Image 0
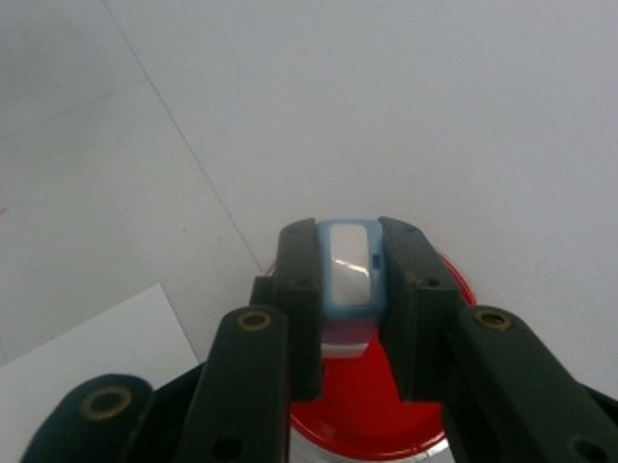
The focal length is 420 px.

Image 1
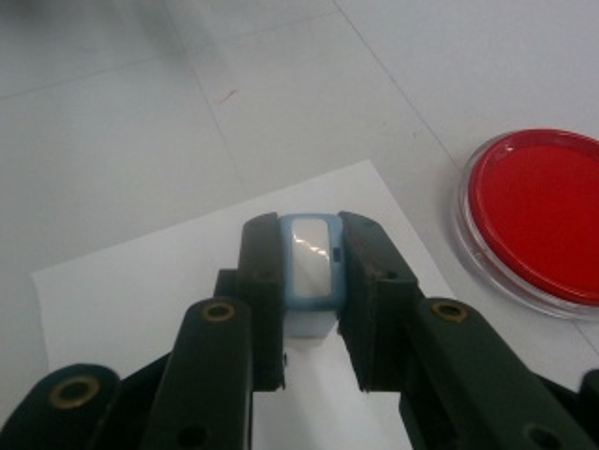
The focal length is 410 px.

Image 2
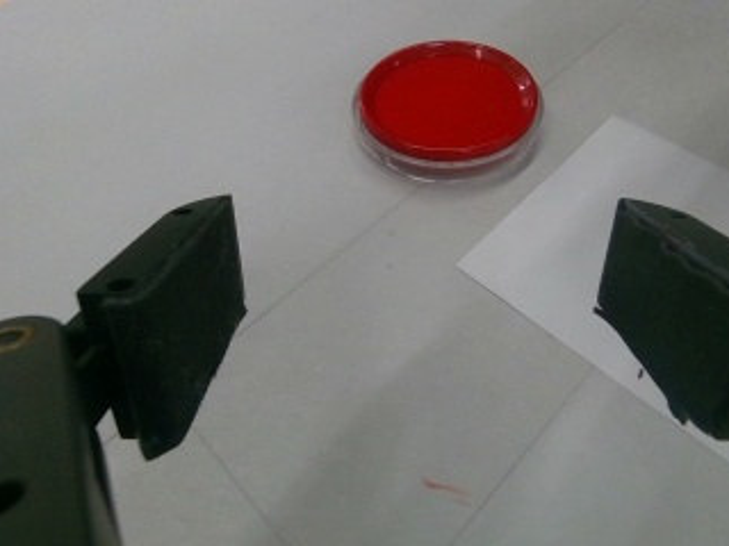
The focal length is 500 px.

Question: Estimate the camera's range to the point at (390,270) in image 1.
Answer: about 7.8 centimetres

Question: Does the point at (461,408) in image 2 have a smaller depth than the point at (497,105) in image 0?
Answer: yes

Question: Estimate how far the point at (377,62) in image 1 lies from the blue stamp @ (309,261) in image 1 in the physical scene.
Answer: about 15.9 centimetres

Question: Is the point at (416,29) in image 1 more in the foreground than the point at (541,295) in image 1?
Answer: no

